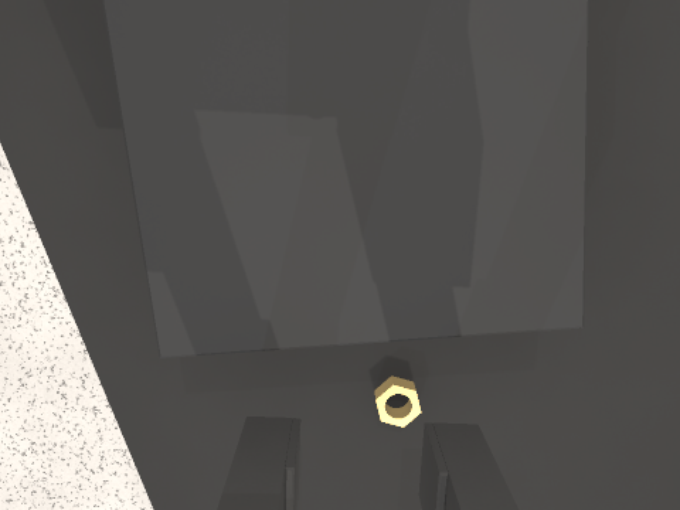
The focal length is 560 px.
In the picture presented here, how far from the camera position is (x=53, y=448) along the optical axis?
18.8cm

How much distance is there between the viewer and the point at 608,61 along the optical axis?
158 mm

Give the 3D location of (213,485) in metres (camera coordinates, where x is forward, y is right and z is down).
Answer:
(0.189, -0.043, 0.077)

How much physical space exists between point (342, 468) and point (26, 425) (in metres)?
0.106

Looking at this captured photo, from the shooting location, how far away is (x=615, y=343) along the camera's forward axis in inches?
6.95

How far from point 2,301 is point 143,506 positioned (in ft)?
0.273

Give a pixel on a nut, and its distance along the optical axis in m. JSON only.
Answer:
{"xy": [401, 412], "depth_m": 0.178}

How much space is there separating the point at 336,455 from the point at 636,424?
98 mm

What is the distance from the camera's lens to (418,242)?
0.138 meters

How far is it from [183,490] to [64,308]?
72mm

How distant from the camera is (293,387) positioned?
181 mm

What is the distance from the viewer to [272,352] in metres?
0.178

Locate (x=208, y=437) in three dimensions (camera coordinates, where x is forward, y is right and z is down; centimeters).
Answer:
(18.5, -4.3, 6.0)

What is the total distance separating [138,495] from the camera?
0.192 metres

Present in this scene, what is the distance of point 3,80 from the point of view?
0.525 ft
